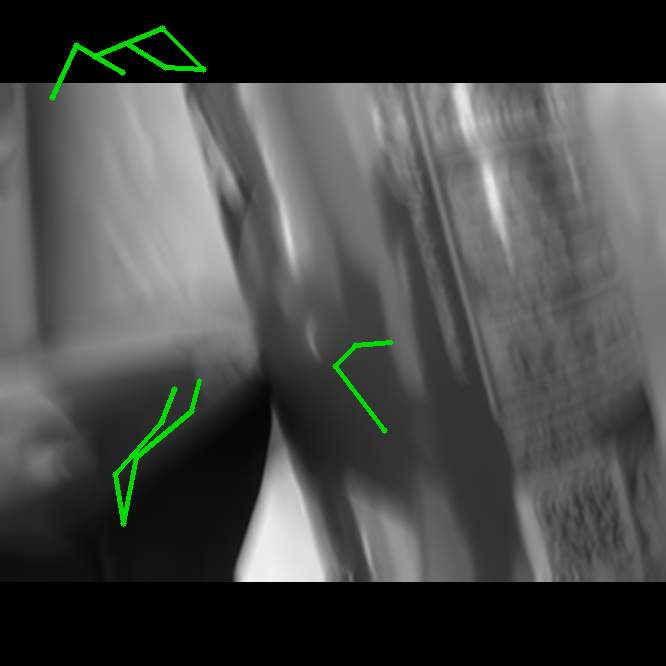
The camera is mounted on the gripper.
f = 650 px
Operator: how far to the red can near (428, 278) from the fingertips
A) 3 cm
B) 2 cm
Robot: A)
